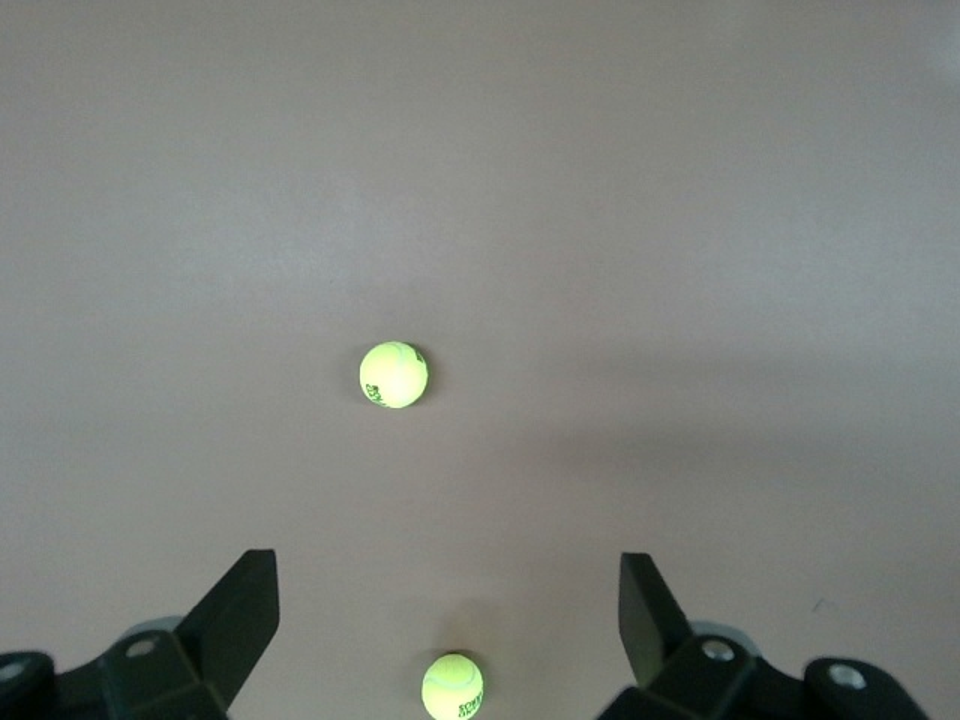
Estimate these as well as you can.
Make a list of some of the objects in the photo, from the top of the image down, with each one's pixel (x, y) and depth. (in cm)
1. yellow tennis ball: [393, 374], 57.9 cm
2. yellow tennis ball: [452, 689], 61.2 cm

